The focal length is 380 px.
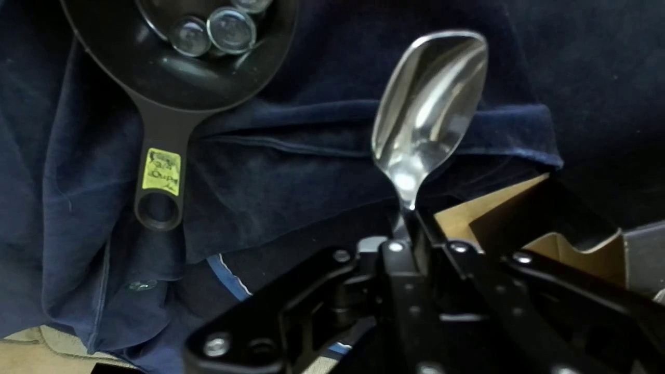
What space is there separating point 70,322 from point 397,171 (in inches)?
9.49

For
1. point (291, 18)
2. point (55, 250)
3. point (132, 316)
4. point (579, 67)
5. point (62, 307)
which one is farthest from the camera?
point (132, 316)

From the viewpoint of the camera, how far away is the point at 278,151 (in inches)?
7.11

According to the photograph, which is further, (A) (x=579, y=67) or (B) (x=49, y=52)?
(A) (x=579, y=67)

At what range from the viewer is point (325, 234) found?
0.759 feet

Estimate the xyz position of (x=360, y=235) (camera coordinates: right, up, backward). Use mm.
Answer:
(15, -28, -231)

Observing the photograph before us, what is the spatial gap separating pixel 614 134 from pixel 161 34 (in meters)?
0.23

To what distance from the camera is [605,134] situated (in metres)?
0.20

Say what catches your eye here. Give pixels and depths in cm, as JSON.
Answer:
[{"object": "silver spoon", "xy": [431, 99], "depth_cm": 14.9}, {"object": "open cardboard box", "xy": [463, 213], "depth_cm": 20.9}, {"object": "black pan", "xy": [172, 88], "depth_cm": 15.9}]

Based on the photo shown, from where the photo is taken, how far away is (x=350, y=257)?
0.12 meters

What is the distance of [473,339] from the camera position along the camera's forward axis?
0.291ft

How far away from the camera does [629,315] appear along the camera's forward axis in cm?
9.4

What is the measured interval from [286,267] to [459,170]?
0.14 meters

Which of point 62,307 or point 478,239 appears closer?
point 478,239

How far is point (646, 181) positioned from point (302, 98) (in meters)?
0.15

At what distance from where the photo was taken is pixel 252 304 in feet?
0.32

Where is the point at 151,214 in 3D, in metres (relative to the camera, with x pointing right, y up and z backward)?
(-0.096, -0.014, -0.200)

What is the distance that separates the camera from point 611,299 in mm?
100
